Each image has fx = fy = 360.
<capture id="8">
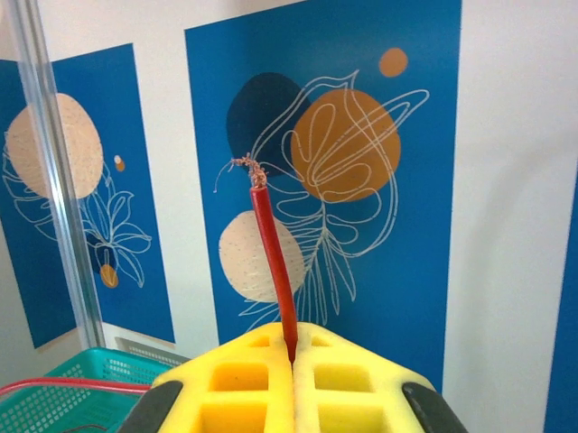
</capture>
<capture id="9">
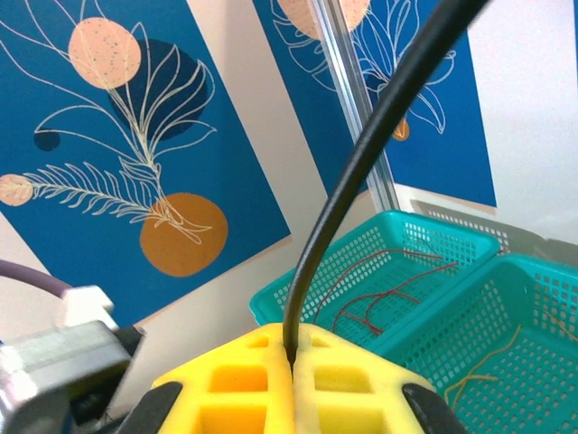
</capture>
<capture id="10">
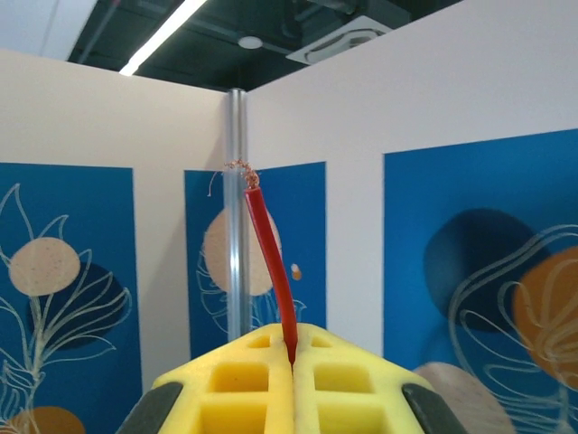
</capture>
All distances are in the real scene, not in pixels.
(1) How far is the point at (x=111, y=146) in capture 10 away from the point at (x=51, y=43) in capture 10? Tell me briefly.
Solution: roughly 2.886 m
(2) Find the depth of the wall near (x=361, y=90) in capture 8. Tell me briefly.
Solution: Maybe 0.476 m.
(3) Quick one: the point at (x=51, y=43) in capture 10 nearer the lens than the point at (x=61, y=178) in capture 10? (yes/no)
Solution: no
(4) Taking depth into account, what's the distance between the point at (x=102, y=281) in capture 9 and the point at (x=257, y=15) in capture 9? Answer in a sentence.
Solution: That's roughly 0.550 m.
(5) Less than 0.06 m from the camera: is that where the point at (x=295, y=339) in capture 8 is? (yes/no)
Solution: no
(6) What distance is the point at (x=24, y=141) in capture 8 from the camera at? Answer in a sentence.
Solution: The depth is 0.749 m.
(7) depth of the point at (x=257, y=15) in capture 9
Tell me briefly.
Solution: 0.626 m from the camera.
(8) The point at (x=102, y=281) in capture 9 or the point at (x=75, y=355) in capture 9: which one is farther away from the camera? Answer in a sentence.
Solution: That would be the point at (x=102, y=281) in capture 9.
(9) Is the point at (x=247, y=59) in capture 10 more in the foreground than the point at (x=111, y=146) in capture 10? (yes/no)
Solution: no
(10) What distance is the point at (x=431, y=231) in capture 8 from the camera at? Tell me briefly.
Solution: Roughly 0.475 m from the viewpoint.
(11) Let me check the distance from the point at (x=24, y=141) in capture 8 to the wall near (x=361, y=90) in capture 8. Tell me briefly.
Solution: Roughly 0.714 m.
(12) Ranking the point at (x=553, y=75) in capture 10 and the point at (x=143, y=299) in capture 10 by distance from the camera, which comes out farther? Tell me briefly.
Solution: the point at (x=143, y=299) in capture 10
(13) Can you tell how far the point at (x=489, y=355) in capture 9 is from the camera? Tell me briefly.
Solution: 0.473 m, roughly.
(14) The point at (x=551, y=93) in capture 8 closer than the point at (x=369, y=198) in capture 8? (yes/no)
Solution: yes
